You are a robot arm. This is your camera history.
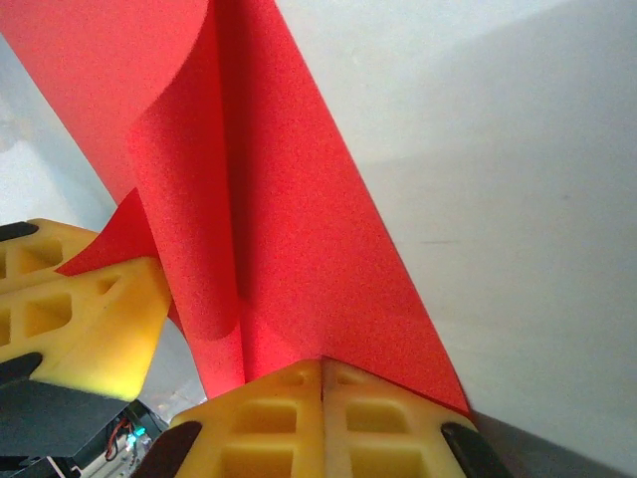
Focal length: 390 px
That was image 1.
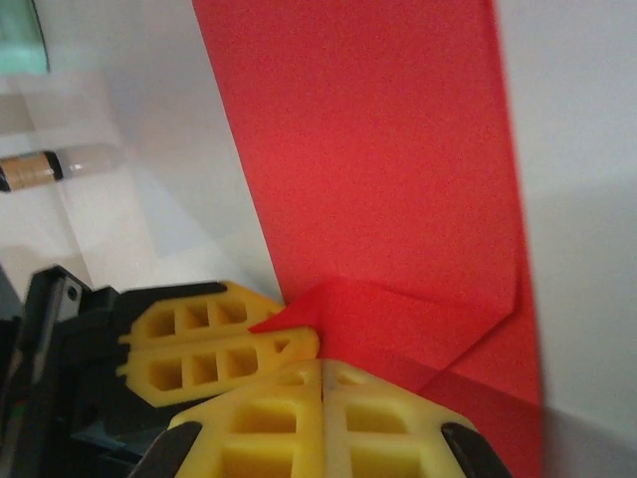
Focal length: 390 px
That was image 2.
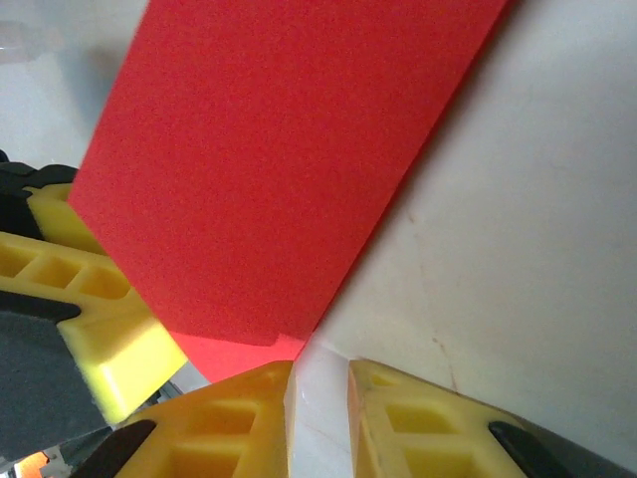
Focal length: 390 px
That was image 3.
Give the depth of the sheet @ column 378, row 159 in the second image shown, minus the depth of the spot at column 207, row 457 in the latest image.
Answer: 4.0 cm.
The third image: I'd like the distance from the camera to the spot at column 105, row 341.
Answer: 8.7 cm.
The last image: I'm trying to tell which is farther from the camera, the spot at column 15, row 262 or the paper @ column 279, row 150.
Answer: The spot at column 15, row 262.
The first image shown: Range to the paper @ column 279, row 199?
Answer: 7.2 cm.
